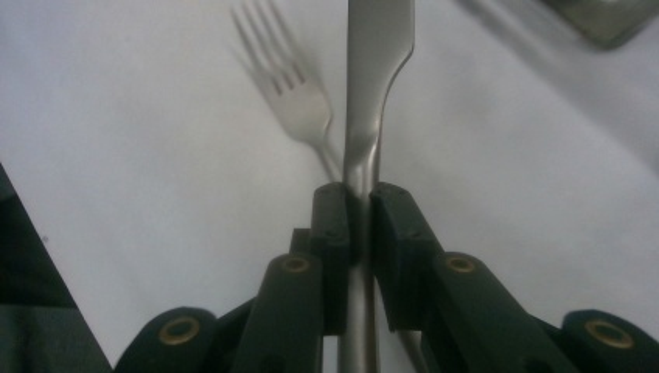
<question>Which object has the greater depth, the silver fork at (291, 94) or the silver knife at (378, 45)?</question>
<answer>The silver fork, by depth.</answer>
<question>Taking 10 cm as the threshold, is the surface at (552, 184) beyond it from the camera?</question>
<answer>yes</answer>
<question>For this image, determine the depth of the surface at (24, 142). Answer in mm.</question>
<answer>The surface at (24, 142) sits about 169 mm away.</answer>
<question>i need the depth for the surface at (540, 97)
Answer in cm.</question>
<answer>It's 14.2 cm away.</answer>
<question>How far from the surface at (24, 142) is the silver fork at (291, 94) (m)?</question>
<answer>The distance is about 0.138 m.</answer>
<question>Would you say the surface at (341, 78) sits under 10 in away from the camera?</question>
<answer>yes</answer>
